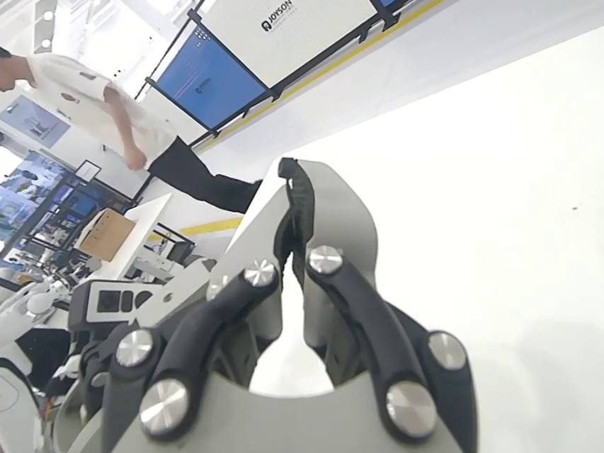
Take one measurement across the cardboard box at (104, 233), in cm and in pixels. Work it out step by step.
Real span ≈ 24.2 cm
Edges: (90, 255), (118, 213)
Span in pixels = √((118 − 90)² + (255 − 213)²) = 50 px
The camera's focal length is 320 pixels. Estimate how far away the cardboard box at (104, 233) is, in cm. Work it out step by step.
Depth = focal length × real span ÷ span in pixels = 320 × 24.2 ÷ 50 = 154.9 cm
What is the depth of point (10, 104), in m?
4.435
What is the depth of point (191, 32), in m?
3.005
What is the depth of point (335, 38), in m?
2.607
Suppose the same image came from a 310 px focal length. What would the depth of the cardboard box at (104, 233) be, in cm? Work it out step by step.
Depth = focal length × real span ÷ span in pixels = 310 × 24.2 ÷ 50 = 150.0 cm
